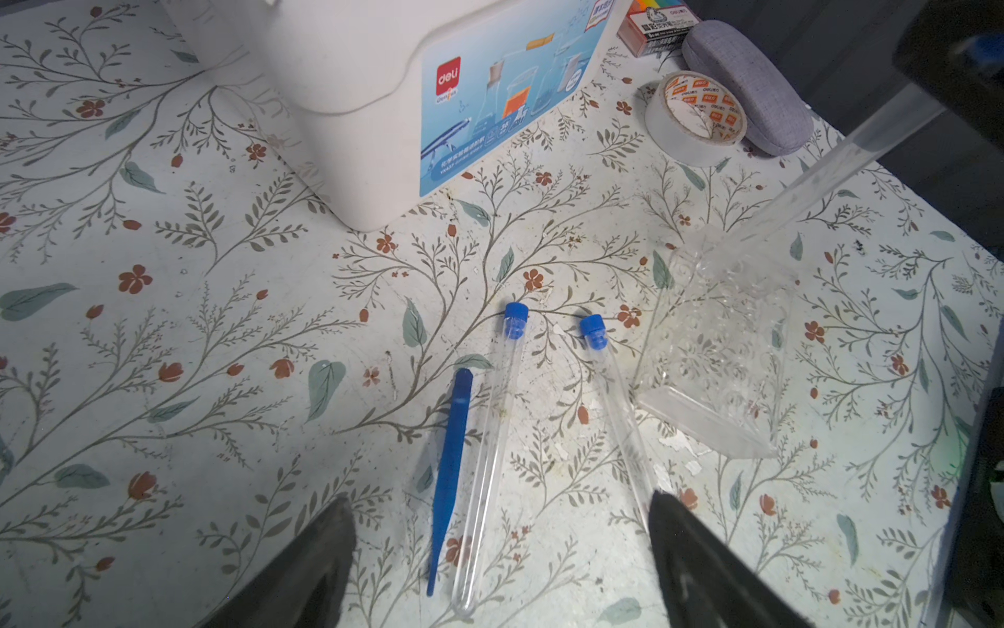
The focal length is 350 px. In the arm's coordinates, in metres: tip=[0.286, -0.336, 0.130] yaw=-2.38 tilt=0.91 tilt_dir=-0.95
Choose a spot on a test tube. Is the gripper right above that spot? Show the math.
Test tube: at (507, 356)
Spot straight below the gripper: (463, 503)
Offset right in the image ≈ 0.026 m
Offset up in the image ≈ 0.081 m
Image right, in the arm's axes = (cos(yaw), sin(yaw)) = (cos(-2.38), sin(-2.38)) = (-0.724, -0.690)
Image up, in the arm's axes = (-sin(yaw), cos(yaw)) = (0.690, -0.724)
Move = offset right × image right + offset up × image up = 0.026 × (-0.724, -0.690) + 0.081 × (0.690, -0.724) = (0.037, -0.077) m
New position = tip + move = (0.286, -0.336) + (0.037, -0.077) = (0.323, -0.413) m
Distance to move = √(0.037² + (-0.077)²) = 0.085 m
Lined up (within 0.02 m)? 0.085 ≥ 0.02, so no
